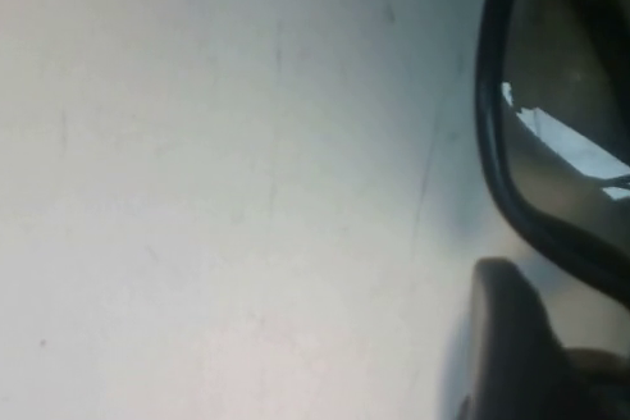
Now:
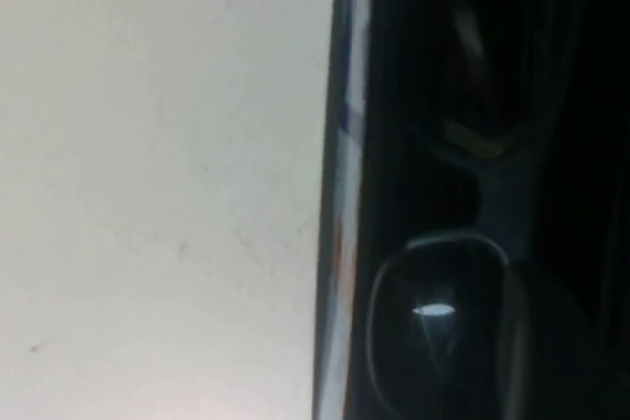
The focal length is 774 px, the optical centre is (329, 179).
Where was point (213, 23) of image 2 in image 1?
out of view
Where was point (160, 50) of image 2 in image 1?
out of view
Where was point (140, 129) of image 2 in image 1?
out of view
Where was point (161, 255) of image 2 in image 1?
out of view
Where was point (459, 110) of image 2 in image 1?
out of view
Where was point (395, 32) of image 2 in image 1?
out of view
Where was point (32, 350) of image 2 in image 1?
out of view
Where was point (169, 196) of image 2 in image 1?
out of view
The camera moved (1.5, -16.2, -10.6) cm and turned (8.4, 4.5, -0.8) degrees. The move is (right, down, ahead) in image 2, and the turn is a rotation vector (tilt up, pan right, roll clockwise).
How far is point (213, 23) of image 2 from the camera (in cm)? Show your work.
Same point in image 1: out of view, so can't triangulate
Depth by eye ≈ 18.7 cm
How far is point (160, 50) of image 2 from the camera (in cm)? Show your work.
Same point in image 1: out of view, so can't triangulate
Depth by eye ≈ 18.7 cm
